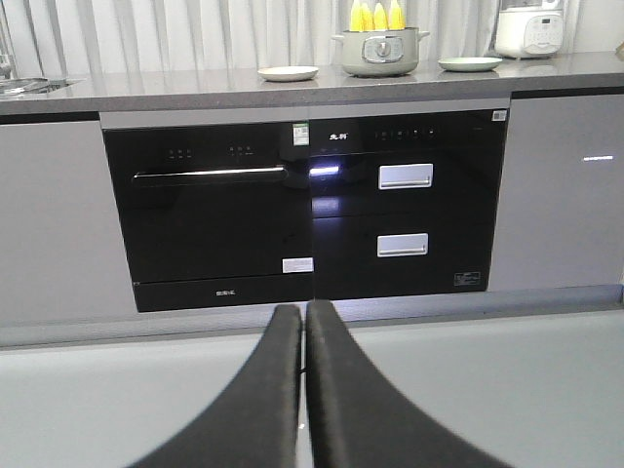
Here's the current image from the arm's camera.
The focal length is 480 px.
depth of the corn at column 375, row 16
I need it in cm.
Somewhere near 158 cm.

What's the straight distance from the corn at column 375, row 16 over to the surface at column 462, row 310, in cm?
Close to 104 cm.

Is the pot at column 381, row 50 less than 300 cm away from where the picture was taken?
Yes

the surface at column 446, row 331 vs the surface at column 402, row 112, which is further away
It would be the surface at column 446, row 331.

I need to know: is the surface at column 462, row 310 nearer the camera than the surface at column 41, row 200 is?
No

